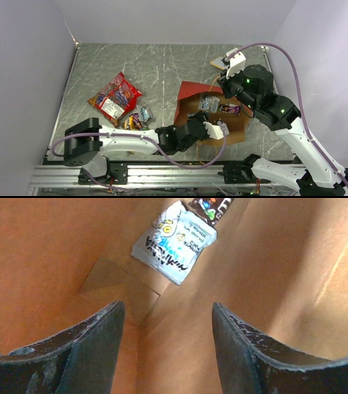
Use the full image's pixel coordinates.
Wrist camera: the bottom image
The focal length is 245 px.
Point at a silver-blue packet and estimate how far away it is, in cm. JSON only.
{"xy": [173, 242], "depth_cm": 32.0}
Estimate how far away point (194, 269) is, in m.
0.33
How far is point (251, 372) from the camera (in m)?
0.07
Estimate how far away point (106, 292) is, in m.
0.32
